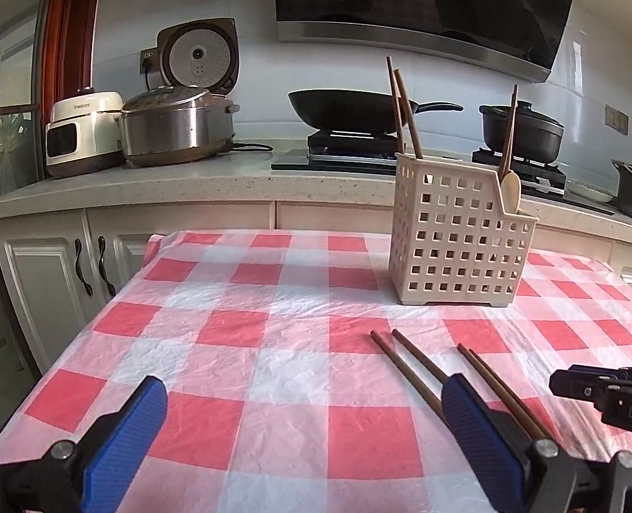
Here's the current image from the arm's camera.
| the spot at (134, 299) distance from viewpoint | 325 mm |
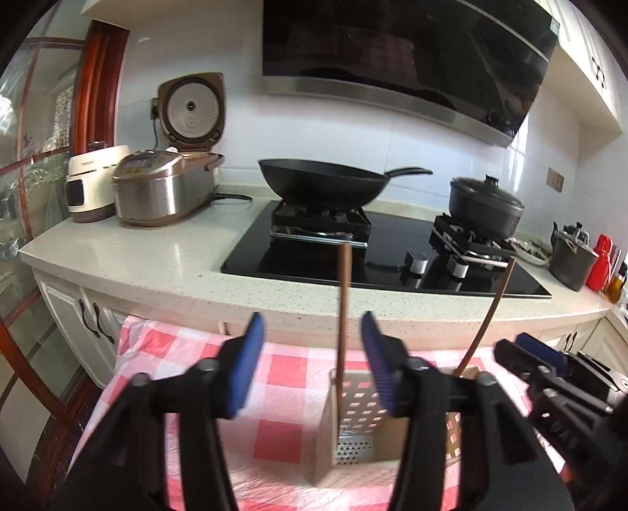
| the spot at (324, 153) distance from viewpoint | 775 mm |
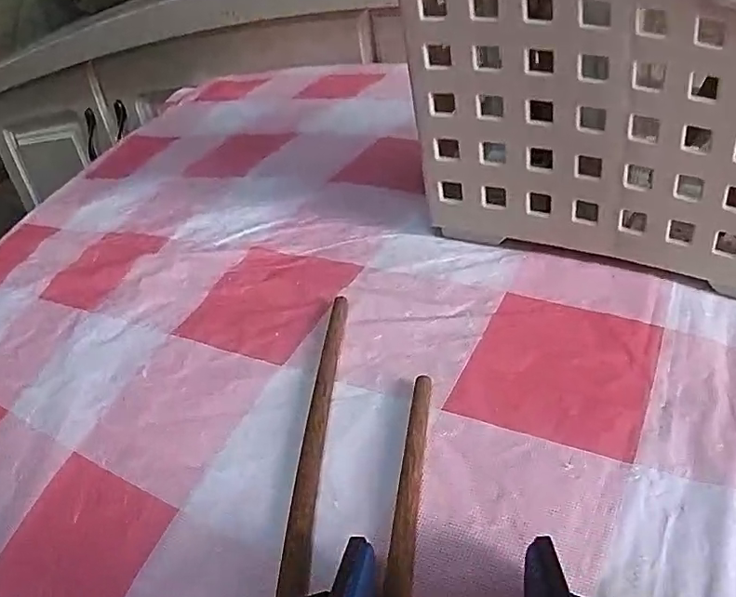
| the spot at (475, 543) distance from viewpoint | 127 mm |
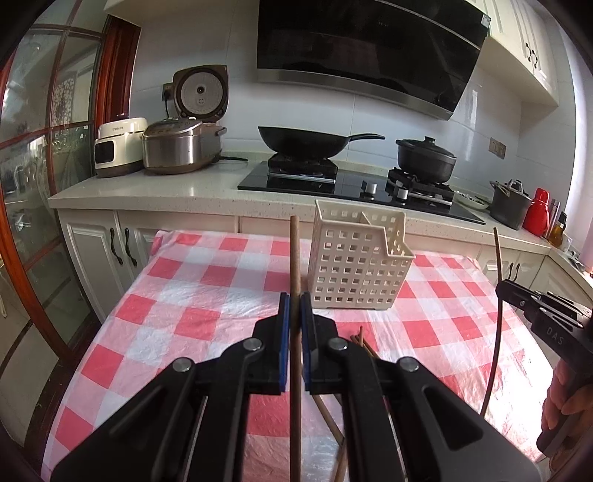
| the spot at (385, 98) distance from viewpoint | 792 mm |
